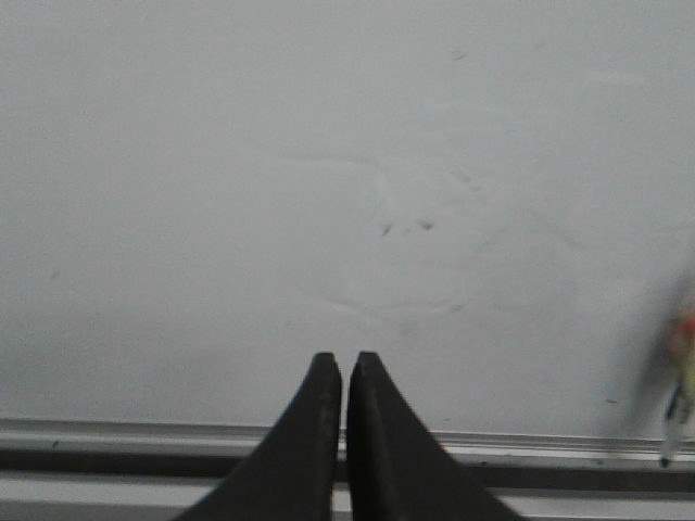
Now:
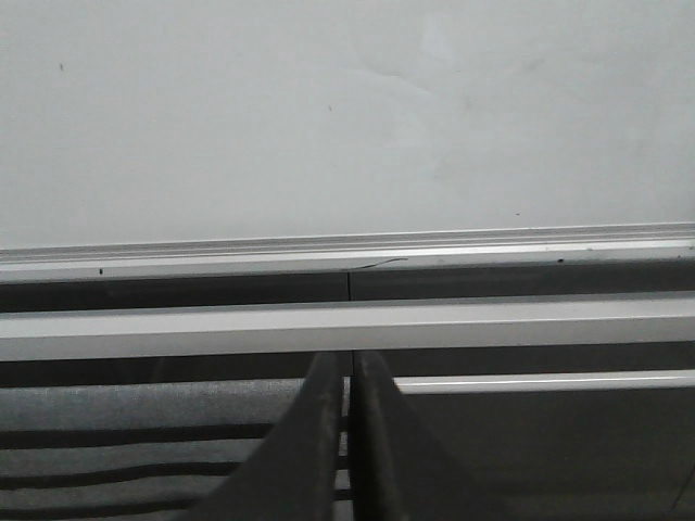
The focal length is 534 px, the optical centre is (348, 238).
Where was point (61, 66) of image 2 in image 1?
[53, 277]
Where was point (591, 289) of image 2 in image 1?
[512, 486]
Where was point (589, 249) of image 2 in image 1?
[508, 454]
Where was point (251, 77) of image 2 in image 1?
[222, 296]
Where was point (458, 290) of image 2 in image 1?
hidden
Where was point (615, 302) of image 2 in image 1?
[533, 500]
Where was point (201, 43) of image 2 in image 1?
[182, 269]
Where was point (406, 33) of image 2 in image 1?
[356, 275]
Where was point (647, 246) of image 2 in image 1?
[558, 456]
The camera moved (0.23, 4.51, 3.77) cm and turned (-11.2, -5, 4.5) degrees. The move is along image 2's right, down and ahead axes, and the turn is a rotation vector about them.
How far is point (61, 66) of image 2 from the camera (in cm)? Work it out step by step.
Match in image 1: (53, 277)
Lens distortion: small
Corrected for the turn = (53, 277) rotated by (11.2, 5, -4.5) degrees = (111, 193)
Disparity in y = 193 - 66 = 127 px
Pixels from centre = 193 - 238 = -45 px
Depth = (focal length × move down - pixels from centre × move ahead) / disparity = (534 × 4.51 - (-45) × 3.77) / 127 = (2408.34 - (-169.65)) / 127 = 2577.99 / 127 = 20.3 cm
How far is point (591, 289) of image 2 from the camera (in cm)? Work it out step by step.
Match in image 1: (512, 486)
Lens distortion: small
Corrected for the turn = (512, 486) rotated by (11.2, 5, -4.5) degrees = (566, 359)
Disparity in y = 359 - 289 = 70 px
Pixels from centre = 359 - 238 = 121 px
Depth = (focal length × move down - pixels from centre × move ahead) / disparity = (534 × 4.51 - 121 × 3.77) / 70 = (2408.34 - 456.17) / 70 = 1952.17 / 70 = 27.9 cm
